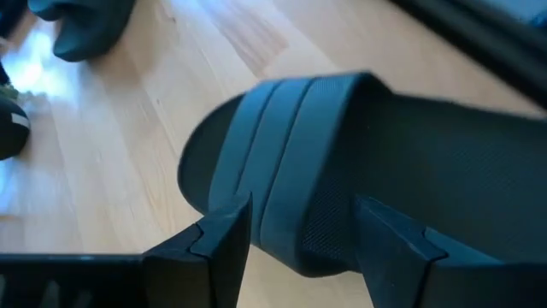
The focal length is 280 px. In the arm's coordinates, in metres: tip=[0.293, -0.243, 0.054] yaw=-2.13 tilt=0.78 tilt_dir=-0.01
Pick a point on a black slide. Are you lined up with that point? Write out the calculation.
Black slide: at (391, 179)
Where the gripper would land if lowered straight down: (301, 205)
Error right in the image ~ 0.032 m
Error up in the image ~ 0.013 m
Image right, in the arm's axes = (cos(yaw), sin(yaw)) = (cos(-2.13), sin(-2.13)) = (-0.531, -0.848)
Image up, in the arm's axes = (-sin(yaw), cos(yaw)) = (0.848, -0.531)
Move = error right * image right + error up * image up = 0.032 * (-0.531, -0.848) + 0.013 * (0.848, -0.531) = (-0.006, -0.034) m
Goal = tip + move = (0.293, -0.243) + (-0.006, -0.034) = (0.287, -0.277) m
Length of the move = sqrt((-0.006)**2 + (-0.034)**2) = 0.035 m
Lined up (within 0.02 m)? 0.035 >= 0.02, so no
